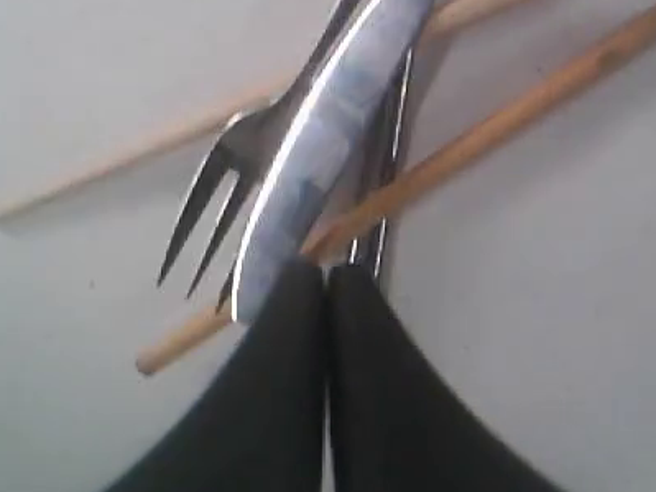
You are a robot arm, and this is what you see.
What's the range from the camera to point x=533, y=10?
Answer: Point x=533, y=10 sits about 21.1 centimetres away.
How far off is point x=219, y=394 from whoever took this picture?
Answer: The camera is 9.4 centimetres from point x=219, y=394.
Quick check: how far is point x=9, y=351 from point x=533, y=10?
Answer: Somewhere around 18.4 centimetres.
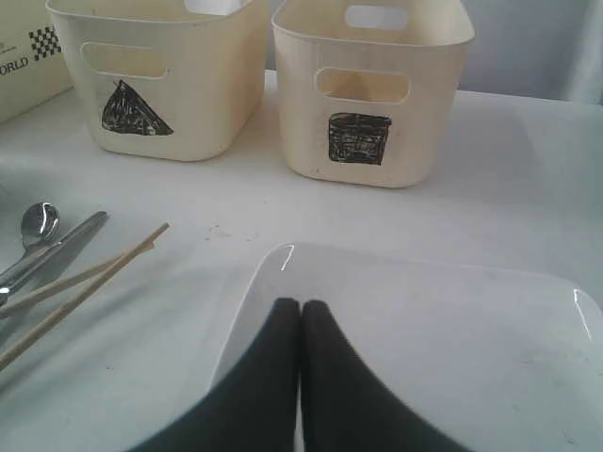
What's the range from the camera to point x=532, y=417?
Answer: Point x=532, y=417 sits about 27.8 centimetres away.
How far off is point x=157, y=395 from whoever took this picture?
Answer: The camera is 28.5 centimetres from point x=157, y=395.
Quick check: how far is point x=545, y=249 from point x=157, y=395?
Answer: Somewhere around 33.1 centimetres.
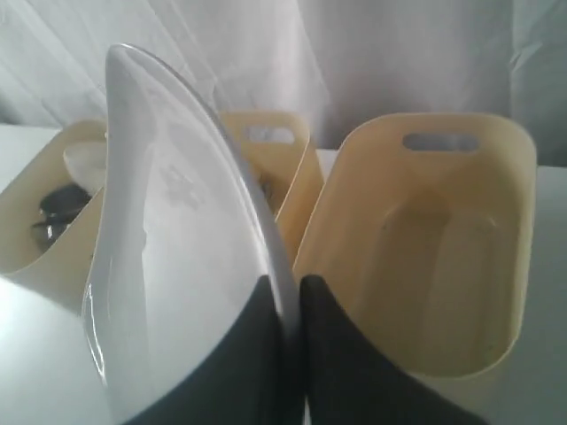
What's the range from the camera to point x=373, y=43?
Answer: Point x=373, y=43 sits about 56.0 centimetres away.
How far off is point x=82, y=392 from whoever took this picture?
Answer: The camera is 53.4 centimetres from point x=82, y=392.
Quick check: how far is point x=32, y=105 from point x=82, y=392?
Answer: Somewhere around 79.4 centimetres.
